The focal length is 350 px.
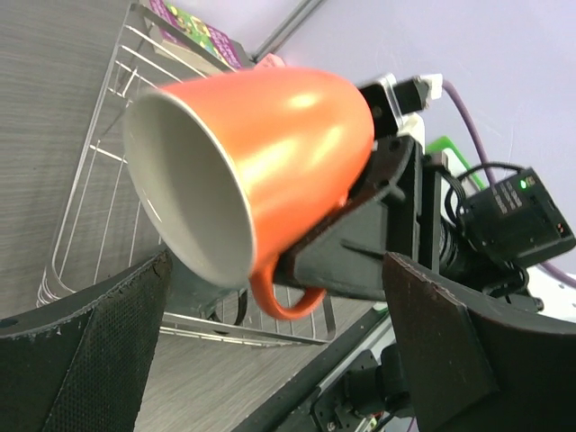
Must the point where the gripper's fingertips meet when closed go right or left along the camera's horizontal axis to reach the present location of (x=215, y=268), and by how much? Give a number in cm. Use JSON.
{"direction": "left", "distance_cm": 2.5}

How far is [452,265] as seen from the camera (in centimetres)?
26.3

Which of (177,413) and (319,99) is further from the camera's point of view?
(177,413)

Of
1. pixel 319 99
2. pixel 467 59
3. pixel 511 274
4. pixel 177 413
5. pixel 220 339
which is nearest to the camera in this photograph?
pixel 319 99

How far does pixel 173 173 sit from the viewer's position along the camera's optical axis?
140mm

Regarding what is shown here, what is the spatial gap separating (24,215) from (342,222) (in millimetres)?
324

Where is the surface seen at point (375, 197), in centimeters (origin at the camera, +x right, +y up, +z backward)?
(4.7, 1.1, -19.1)

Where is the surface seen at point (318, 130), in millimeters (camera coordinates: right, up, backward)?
(12, 34, -139)

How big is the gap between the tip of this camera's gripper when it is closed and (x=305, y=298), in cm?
3.0

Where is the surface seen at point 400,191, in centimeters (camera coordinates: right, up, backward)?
(6.5, 1.6, -20.5)

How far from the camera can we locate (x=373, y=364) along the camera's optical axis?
60.5cm

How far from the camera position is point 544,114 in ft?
2.025

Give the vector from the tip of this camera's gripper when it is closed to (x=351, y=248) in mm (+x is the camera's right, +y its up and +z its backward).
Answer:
(35, 2, -32)

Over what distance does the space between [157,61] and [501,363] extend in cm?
66.3

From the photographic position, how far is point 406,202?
0.682 feet

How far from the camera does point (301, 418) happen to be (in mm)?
458

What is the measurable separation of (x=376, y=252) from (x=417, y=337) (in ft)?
0.260

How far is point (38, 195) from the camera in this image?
0.355 meters

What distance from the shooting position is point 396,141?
0.716 feet

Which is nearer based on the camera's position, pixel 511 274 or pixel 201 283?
pixel 511 274

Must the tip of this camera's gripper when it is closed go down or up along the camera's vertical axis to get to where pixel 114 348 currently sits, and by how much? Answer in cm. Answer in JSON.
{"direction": "down", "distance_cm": 1.9}

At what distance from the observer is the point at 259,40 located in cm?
89.8

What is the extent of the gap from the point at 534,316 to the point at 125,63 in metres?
0.612

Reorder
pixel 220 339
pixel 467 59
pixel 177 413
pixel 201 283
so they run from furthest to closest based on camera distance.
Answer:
pixel 467 59
pixel 220 339
pixel 177 413
pixel 201 283

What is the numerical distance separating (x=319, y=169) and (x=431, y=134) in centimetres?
66.8

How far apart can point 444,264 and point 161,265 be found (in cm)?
19.7

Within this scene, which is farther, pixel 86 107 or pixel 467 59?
pixel 467 59
